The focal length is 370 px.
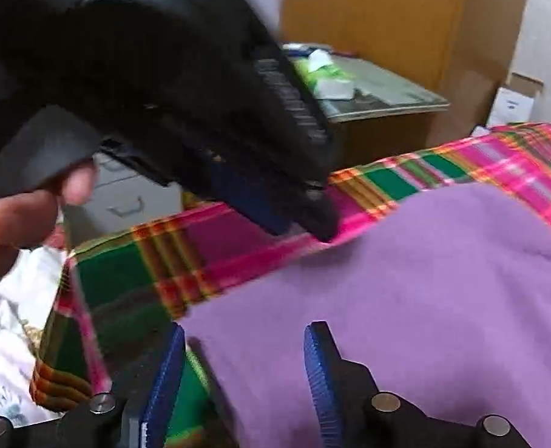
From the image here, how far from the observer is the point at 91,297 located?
0.581ft

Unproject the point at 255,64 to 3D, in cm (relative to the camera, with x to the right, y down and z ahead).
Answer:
(-0.4, -3.7, 8.1)

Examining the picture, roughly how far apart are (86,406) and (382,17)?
1.279 m

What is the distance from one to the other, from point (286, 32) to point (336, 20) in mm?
319

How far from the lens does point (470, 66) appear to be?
104.0 centimetres

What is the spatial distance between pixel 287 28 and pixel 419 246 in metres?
1.522

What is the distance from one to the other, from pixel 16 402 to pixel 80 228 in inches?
28.73

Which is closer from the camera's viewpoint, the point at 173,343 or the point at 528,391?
the point at 173,343

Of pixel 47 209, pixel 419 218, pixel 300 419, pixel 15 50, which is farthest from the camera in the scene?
pixel 419 218

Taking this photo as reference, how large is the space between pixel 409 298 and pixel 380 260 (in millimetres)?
25

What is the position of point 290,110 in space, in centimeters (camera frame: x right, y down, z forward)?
(0.4, -2.9, 9.2)

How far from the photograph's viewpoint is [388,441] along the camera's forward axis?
68 millimetres

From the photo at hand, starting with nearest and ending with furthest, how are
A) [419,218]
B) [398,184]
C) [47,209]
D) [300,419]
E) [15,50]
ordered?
[15,50] → [47,209] → [300,419] → [419,218] → [398,184]

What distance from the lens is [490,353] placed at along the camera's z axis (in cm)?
14.9

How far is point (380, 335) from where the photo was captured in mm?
155

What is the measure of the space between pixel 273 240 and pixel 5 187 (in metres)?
0.157

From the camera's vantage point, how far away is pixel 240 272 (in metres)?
0.198

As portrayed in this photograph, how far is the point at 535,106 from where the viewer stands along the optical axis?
3.712 feet

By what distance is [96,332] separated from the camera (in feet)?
0.529

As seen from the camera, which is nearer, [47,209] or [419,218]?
[47,209]

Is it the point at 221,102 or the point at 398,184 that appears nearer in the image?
the point at 221,102

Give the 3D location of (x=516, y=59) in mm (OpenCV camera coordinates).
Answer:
(994, -667, 1193)

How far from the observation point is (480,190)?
21.4 centimetres
